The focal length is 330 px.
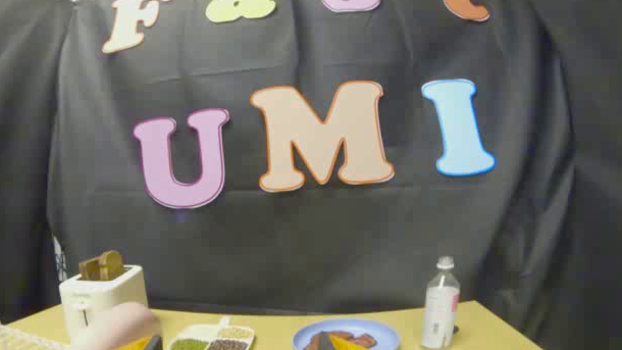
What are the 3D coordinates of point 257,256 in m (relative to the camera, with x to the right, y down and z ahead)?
(-0.142, 0.254, 0.874)

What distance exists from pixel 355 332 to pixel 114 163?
87.1cm

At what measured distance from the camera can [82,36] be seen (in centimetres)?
94.5

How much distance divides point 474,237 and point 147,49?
1.191 m

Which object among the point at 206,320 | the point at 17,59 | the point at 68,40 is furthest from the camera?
the point at 68,40

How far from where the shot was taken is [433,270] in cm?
80.0

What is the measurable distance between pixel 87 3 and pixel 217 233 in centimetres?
122.6

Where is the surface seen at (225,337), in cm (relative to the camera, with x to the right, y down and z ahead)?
(-15.6, 36.1, 56.2)

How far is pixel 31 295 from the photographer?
693 millimetres

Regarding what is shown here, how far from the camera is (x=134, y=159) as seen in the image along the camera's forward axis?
92.8 cm

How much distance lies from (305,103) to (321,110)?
0.166ft

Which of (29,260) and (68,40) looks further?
(68,40)

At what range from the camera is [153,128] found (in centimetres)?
93.7

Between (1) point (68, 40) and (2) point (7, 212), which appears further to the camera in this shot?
(1) point (68, 40)

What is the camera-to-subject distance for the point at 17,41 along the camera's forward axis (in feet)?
2.395

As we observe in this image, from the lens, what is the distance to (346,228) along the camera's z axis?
0.859m

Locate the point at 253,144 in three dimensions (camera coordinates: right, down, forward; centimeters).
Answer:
(-15.6, -9.9, 90.9)

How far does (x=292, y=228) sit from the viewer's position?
0.874 metres

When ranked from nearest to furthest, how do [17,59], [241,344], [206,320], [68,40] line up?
[241,344] < [206,320] < [17,59] < [68,40]

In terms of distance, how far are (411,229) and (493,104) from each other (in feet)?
1.547

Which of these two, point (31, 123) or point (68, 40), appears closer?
point (31, 123)

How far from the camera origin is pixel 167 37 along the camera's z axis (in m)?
0.968

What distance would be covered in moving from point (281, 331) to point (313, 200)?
1.289 ft
